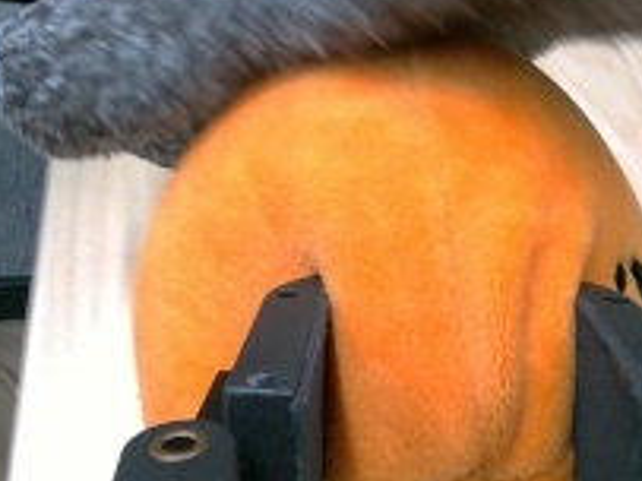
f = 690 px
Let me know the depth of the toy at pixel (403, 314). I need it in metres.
Around 0.085 m
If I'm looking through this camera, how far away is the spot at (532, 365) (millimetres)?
Around 85 mm
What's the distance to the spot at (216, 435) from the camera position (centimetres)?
Around 6.9 cm
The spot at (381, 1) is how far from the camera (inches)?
Around 4.3 in
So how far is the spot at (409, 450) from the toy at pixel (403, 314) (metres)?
Around 0.017 m
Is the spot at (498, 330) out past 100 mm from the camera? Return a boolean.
False
